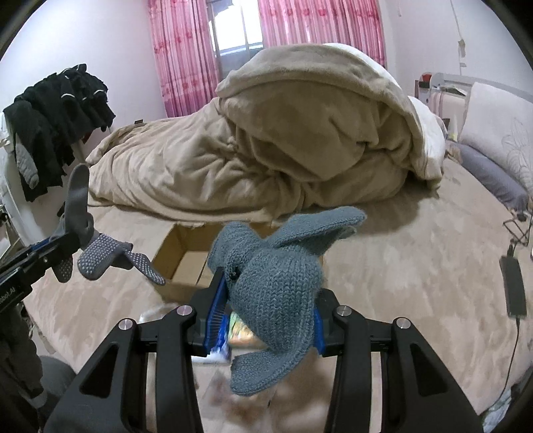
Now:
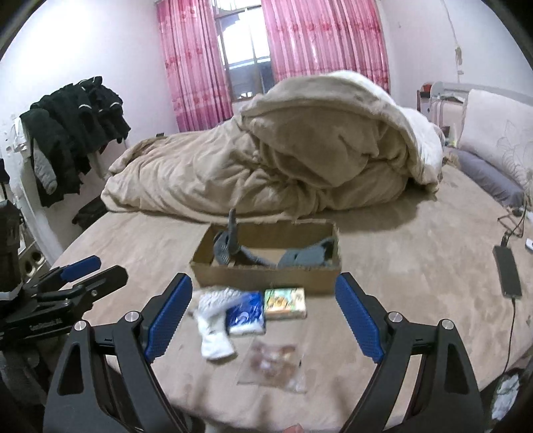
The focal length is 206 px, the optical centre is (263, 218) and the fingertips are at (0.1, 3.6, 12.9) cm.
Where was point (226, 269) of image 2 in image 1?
[187, 283]
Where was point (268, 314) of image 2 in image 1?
[233, 343]
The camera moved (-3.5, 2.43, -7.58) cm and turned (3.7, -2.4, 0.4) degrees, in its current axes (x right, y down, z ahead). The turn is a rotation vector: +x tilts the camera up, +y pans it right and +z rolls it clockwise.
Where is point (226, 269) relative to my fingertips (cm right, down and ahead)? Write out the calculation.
In image 1: (187, 283)
Lens distortion: too large to triangulate
Depth ≈ 31.7 cm
Right of the camera ≈ -5.8 cm
Down from the camera ≈ 8.1 cm
From the fingertips = (right, down, depth) - fingertips = (-5.8, 8.1, 31.7) - (0.1, 3.6, 12.9) = (-5.9, 4.5, 18.8) cm
Between the fingers? no
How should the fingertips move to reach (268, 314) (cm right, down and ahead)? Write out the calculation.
In image 1: (233, 343)
Lens distortion: too large to triangulate
Depth ≈ 28.7 cm
Right of the camera ≈ 0.8 cm
Down from the camera ≈ 14.4 cm
From the fingertips = (right, down, depth) - fingertips = (0.8, 14.4, 28.7) - (0.1, 3.6, 12.9) = (0.7, 10.8, 15.8) cm
Between the fingers? no
